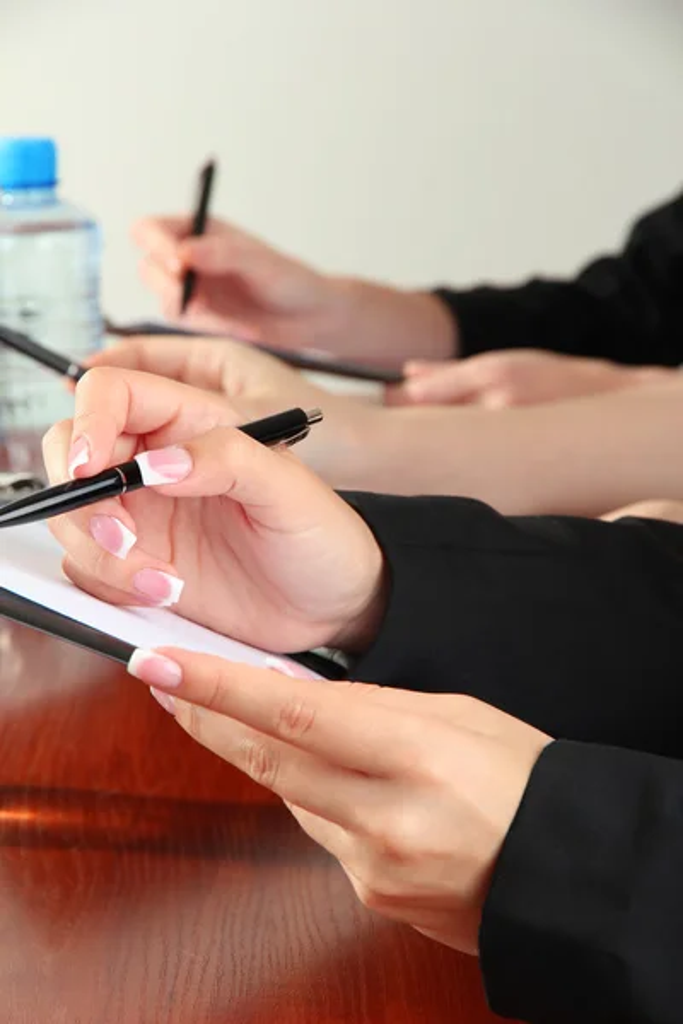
- the clipboard at pixel (279, 354) depth from viewpoint: 4.5 feet
